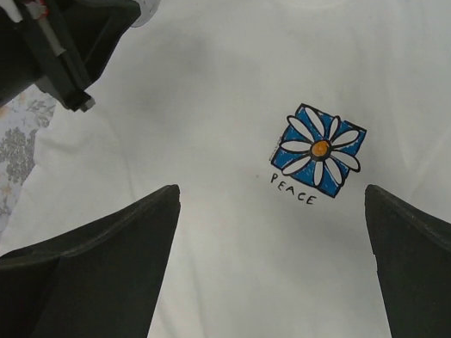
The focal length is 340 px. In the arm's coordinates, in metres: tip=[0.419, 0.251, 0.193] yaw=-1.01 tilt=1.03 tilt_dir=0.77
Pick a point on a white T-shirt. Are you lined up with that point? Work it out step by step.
White T-shirt: at (244, 99)
Going straight down, the gripper lands at: (335, 193)
Error right in the image: about -0.092 m
Error up in the image: about 0.097 m
Image right, in the arm's axes = (cos(yaw), sin(yaw)) = (cos(-1.01), sin(-1.01)) = (0.532, -0.847)
Image up, in the arm's axes = (-sin(yaw), cos(yaw)) = (0.847, 0.532)
Move = error right * image right + error up * image up = -0.092 * (0.532, -0.847) + 0.097 * (0.847, 0.532) = (0.033, 0.130) m
Goal = tip + move = (0.419, 0.251) + (0.033, 0.130) = (0.452, 0.381) m
Length of the move = sqrt(0.033^2 + 0.130^2) = 0.134 m
Lined up (within 0.02 m)? 0.134 >= 0.02, so no
